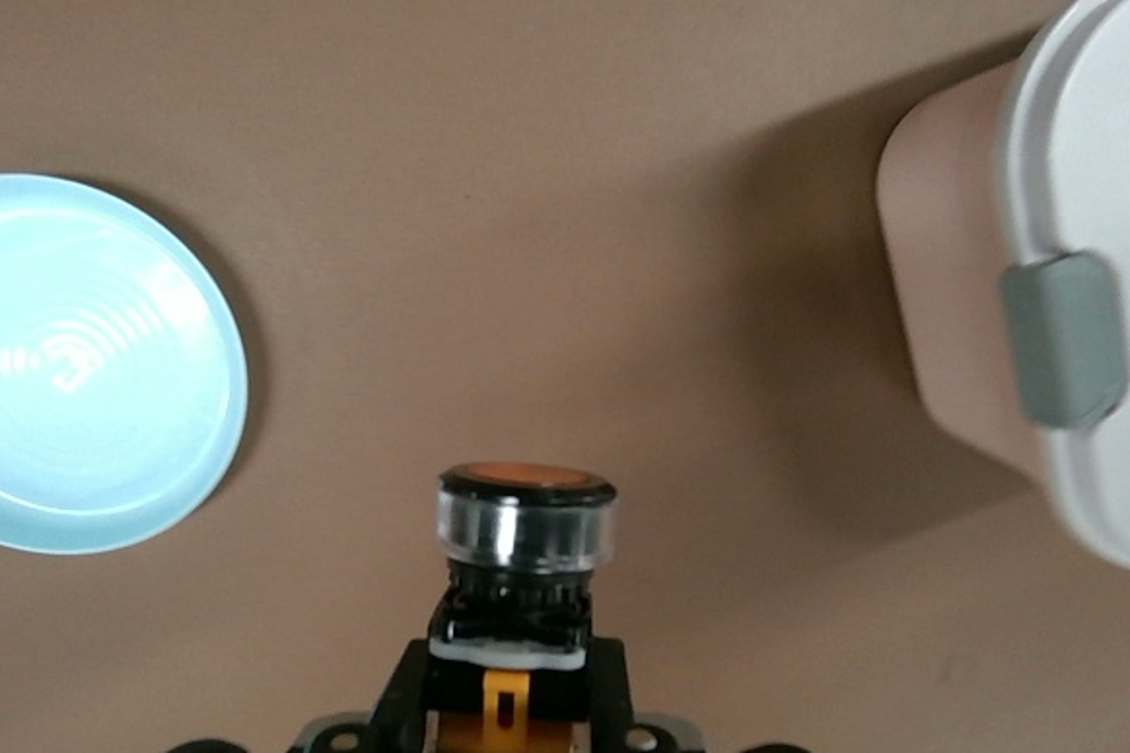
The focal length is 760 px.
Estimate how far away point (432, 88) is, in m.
0.37
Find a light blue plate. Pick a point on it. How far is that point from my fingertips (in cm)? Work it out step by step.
Where the fingertips would meet: at (511, 707), depth ≈ 16.4 cm
Light blue plate: at (88, 360), depth ≈ 37.4 cm
Ahead = object depth - fingertip depth = 37.4 - 16.4 = 21.0 cm
Right of the fingertips ≈ -22.5 cm
Down from the fingertips ≈ -9.3 cm
Total distance = √(ahead² + right² + down²) = √(21.0² + (-22.5)² + (-9.3)²) = 32.2 cm
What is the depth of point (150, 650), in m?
0.42
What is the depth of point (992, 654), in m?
0.49
